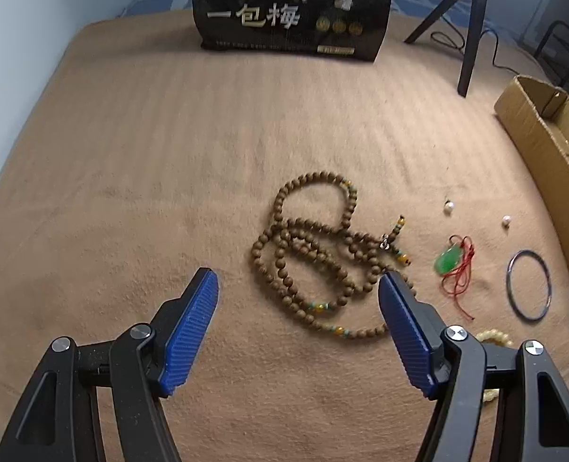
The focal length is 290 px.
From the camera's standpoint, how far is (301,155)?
24.2 centimetres

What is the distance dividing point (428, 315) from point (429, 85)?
1.099 feet

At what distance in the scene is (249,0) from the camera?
0.840ft

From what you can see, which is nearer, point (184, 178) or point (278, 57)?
point (184, 178)

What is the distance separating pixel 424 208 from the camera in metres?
0.226

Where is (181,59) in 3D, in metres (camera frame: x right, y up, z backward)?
(-0.132, 0.210, -0.301)

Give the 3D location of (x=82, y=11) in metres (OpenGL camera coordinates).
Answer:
(-0.372, 0.374, -0.308)

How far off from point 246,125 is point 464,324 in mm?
254

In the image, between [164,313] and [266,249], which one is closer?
[164,313]

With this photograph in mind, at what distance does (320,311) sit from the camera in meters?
0.188

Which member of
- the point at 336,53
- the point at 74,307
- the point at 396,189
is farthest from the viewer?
the point at 336,53

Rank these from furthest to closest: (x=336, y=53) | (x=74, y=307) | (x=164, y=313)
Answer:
1. (x=336, y=53)
2. (x=74, y=307)
3. (x=164, y=313)

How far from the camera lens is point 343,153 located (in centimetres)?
24.6

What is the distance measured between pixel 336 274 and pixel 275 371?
0.258 feet

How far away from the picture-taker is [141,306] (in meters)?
0.183

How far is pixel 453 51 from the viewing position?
1.180 feet

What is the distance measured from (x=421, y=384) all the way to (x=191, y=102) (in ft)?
0.971

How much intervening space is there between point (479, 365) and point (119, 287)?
215 mm

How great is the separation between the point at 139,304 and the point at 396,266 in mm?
188

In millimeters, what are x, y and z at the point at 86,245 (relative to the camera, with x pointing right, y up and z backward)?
(-161, -16, -197)

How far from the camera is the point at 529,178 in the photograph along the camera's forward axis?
0.248m

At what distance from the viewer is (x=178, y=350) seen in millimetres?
77

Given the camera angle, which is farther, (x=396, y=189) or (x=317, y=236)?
(x=396, y=189)
